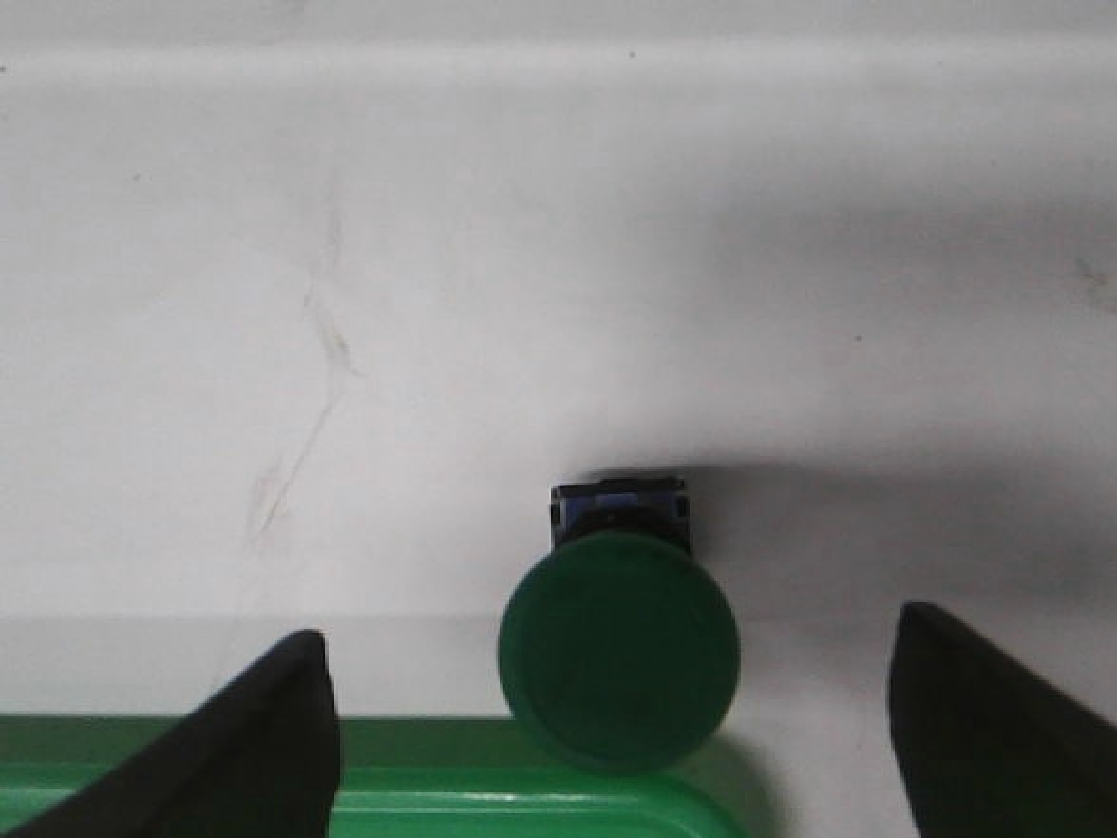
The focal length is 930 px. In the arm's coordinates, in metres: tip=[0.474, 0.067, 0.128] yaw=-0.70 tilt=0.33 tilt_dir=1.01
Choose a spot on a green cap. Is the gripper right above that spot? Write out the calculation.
Green cap: pixel (620, 648)
Going straight down, the gripper lands at: (633, 630)
Offset right in the image: about -0.002 m
Offset up in the image: about -0.003 m
Image right, in the arm's axes = (cos(yaw), sin(yaw)) = (cos(-0.70), sin(-0.70)) = (0.765, -0.644)
Image up, in the arm's axes = (-sin(yaw), cos(yaw)) = (0.644, 0.765)
Move = offset right * image right + offset up * image up = -0.002 * (0.765, -0.644) + (-0.003) * (0.644, 0.765) = (-0.003, -0.001) m
Target = tip + move = (0.474, 0.067) + (-0.003, -0.001) = (0.471, 0.066) m
Length of the move = sqrt((-0.003)^2 + (-0.001)^2) = 0.003 m
Lined up (within 0.02 m)? 0.003 < 0.02, so yes
